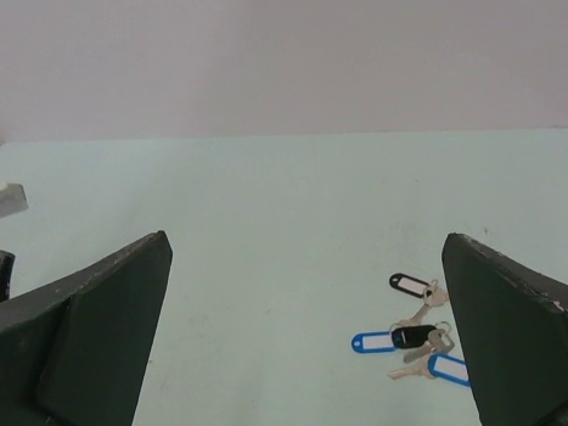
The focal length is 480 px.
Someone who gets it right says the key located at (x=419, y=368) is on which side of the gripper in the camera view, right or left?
right
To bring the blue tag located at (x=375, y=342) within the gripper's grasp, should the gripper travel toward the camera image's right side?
yes
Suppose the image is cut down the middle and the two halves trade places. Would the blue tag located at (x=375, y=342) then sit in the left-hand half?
yes
